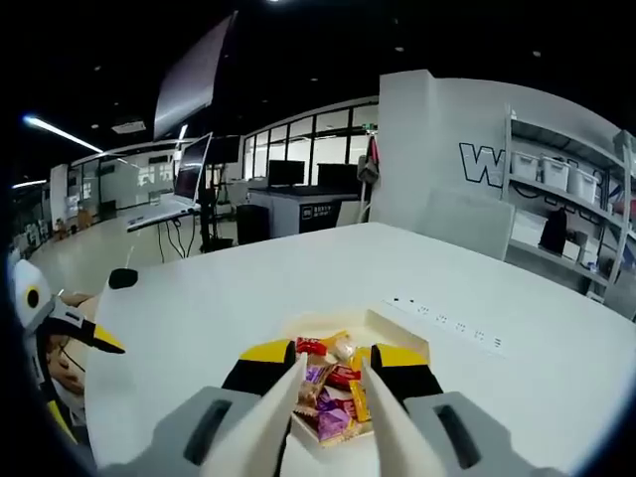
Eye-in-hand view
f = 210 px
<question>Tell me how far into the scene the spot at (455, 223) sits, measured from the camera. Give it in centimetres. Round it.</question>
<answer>87</answer>
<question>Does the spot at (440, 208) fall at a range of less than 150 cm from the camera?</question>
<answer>Yes.</answer>
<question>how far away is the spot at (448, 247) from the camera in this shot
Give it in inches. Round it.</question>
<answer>31</answer>
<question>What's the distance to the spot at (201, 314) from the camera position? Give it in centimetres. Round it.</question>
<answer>31</answer>
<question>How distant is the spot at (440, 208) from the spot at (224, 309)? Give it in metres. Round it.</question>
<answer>1.00</answer>
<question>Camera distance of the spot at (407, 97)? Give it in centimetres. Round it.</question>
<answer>191</answer>
